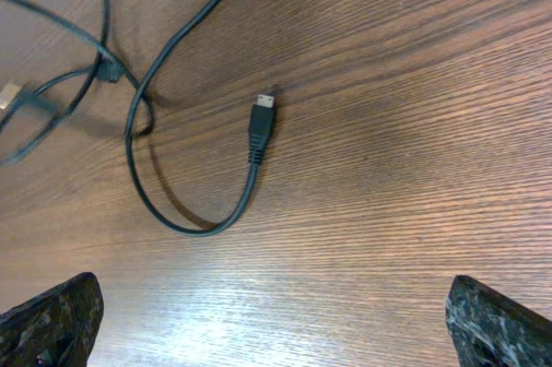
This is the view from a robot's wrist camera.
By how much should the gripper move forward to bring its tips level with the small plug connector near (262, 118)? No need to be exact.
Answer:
15 cm
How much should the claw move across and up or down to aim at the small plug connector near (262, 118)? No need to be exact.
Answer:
Left: 1 cm, up: 1 cm
